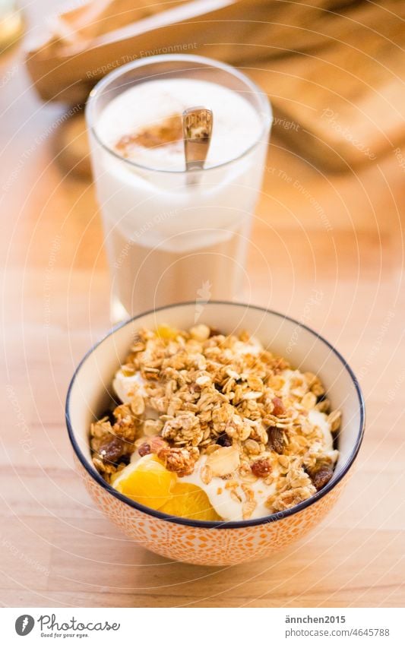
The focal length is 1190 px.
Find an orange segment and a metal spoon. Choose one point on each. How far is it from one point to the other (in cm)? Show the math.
Orange segment: pixel (189, 504), depth ≈ 50.5 cm
Metal spoon: pixel (196, 137), depth ≈ 57.8 cm
Gap in the image plane ≈ 16.7 cm
Depth gap = 57.8 − 50.5 = 7.3 cm
Straight-line distance = √(gap in the image plane² + depth gap²) = √(16.7² + 7.3²) = 18.2 cm
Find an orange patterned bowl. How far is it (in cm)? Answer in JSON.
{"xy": [205, 532], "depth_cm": 48.2}
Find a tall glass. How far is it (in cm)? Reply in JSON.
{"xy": [175, 207], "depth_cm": 58.6}
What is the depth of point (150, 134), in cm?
60.6
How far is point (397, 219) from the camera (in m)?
0.695
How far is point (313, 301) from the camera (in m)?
0.657
